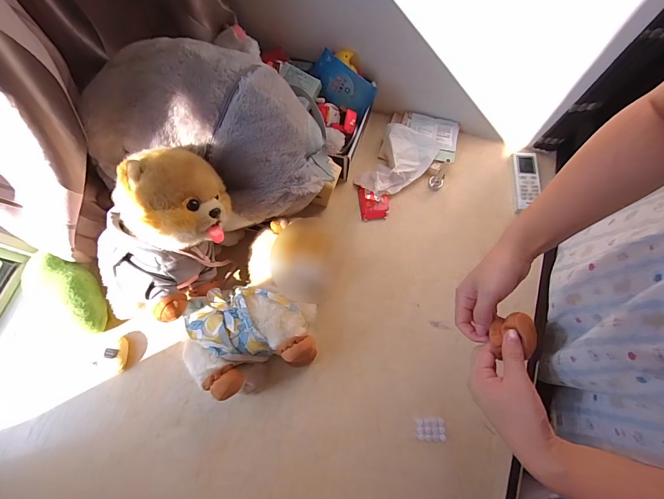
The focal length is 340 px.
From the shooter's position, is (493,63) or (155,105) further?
(493,63)

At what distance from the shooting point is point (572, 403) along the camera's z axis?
57.0 cm

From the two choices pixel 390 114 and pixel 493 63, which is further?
pixel 390 114

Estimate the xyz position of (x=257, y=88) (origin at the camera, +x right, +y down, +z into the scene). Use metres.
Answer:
(-0.097, -0.209, 0.438)

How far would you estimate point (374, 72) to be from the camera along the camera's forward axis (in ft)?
2.091

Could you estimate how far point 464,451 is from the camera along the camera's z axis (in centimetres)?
51.9

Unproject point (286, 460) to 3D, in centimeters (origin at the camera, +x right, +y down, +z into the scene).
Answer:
(-7.1, 32.8, 52.5)

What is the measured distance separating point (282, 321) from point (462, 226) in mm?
386

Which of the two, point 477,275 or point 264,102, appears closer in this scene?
point 477,275

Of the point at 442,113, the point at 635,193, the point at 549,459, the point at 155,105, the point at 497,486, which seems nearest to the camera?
the point at 549,459

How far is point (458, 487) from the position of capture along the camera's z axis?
1.673 ft

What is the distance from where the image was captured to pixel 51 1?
1.432 ft

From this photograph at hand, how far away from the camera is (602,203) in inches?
13.73

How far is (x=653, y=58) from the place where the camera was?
0.447 m

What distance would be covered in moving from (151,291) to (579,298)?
625 mm

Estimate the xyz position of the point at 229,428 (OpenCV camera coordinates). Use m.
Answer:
(-0.164, 0.285, 0.538)

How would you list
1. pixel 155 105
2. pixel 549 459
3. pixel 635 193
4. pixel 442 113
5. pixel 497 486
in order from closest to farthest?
1. pixel 549 459
2. pixel 635 193
3. pixel 155 105
4. pixel 497 486
5. pixel 442 113

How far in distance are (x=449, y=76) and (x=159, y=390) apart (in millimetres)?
726

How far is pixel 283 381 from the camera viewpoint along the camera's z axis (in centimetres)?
55.8

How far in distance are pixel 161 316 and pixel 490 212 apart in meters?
0.593

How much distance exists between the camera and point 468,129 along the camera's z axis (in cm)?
68.1

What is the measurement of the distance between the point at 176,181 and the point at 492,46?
49.6cm

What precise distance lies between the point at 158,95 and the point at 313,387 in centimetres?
48.5
